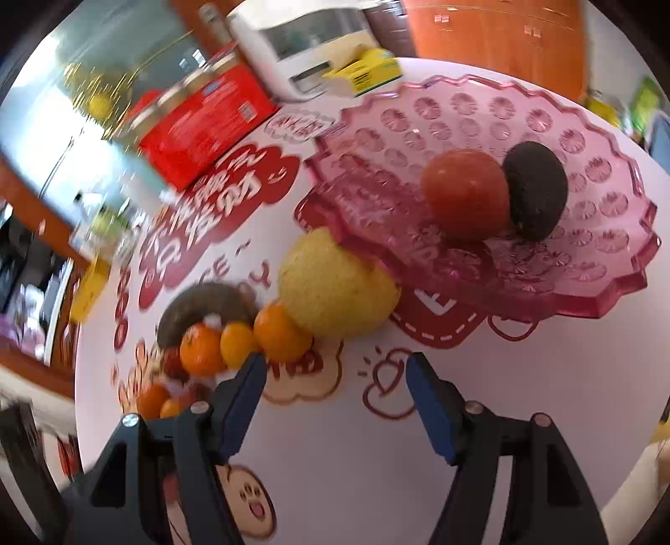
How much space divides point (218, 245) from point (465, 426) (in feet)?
0.988

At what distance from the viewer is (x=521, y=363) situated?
12.4 centimetres

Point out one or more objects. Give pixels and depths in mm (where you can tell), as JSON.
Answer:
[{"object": "white appliance", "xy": [302, 37]}, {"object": "red apple", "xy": [465, 188], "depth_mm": 126}, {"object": "avocado", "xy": [535, 188], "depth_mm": 120}, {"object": "pear", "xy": [335, 285], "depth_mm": 122}, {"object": "pink bowl", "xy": [606, 268]}]

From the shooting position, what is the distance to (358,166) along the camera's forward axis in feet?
0.629

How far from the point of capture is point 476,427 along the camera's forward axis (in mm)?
62

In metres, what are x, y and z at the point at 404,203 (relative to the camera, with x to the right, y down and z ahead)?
(0.055, -0.068, 0.191)

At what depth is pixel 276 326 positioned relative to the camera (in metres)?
0.158

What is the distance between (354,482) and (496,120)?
34.1cm

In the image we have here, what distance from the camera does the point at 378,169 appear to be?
20.1 centimetres

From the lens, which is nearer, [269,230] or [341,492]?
[341,492]

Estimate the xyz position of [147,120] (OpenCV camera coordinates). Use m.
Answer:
(-0.353, -0.315, 0.302)

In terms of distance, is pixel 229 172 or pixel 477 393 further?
pixel 229 172

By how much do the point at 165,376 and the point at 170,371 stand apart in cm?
2.3

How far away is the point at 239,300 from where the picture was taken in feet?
0.653

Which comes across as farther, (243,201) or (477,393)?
(243,201)

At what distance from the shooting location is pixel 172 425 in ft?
0.217

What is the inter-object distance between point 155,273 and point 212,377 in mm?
239

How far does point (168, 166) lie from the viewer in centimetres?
37.8
